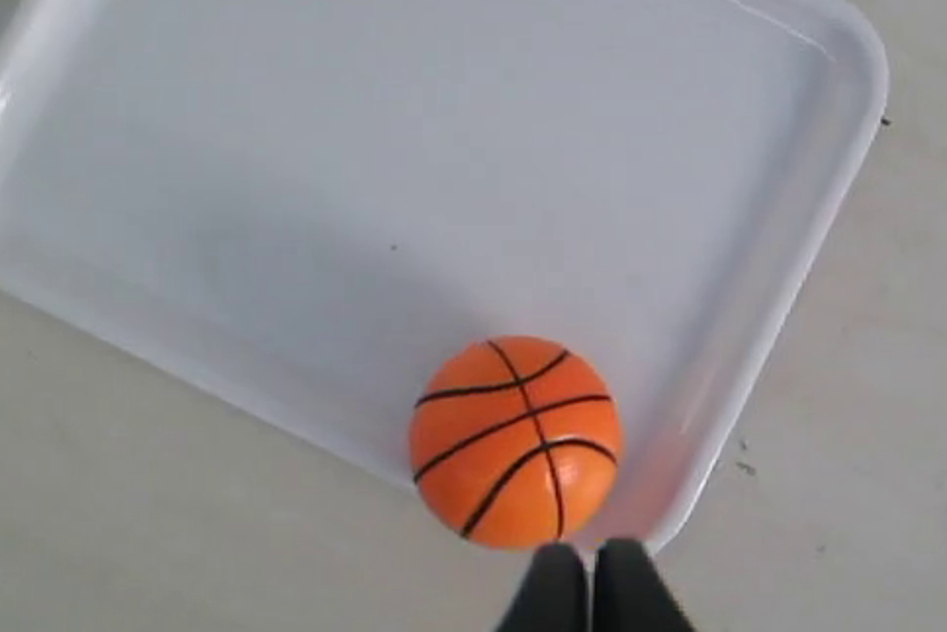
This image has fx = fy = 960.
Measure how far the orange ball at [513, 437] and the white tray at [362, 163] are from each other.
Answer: 123 millimeters
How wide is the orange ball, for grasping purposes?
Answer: 57 millimeters
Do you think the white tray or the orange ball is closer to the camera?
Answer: The orange ball
